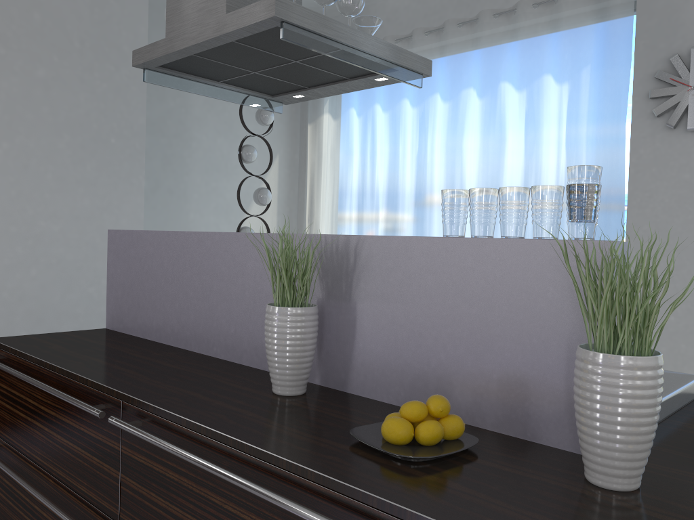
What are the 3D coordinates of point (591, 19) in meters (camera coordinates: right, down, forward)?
(1.71, -1.68, 4.20)

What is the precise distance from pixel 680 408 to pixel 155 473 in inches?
55.5

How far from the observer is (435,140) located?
507 cm

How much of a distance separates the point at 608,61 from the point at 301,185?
123 inches

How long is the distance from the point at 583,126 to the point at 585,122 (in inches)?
1.3

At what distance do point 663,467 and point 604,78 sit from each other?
3.49 meters

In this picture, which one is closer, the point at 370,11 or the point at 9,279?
the point at 9,279

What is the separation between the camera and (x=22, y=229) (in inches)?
140

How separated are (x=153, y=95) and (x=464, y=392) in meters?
4.43

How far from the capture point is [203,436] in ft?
4.46

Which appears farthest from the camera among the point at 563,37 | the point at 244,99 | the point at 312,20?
the point at 563,37

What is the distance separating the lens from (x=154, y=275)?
2426 millimetres

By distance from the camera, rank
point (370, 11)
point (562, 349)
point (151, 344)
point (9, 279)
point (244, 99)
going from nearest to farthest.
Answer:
point (562, 349) → point (151, 344) → point (244, 99) → point (9, 279) → point (370, 11)

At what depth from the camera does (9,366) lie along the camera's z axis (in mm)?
2111

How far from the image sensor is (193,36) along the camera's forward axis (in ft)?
7.70

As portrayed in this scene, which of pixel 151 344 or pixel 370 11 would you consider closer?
pixel 151 344

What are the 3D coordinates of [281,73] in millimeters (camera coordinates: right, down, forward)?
(-299, -854, 2750)

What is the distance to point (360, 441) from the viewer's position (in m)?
1.24

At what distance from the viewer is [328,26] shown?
220cm

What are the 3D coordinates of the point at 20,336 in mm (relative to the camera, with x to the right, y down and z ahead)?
(-1314, 310, 2420)

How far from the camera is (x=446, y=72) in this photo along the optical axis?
194 inches

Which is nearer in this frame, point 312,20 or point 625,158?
point 312,20

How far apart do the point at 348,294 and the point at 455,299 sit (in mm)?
356
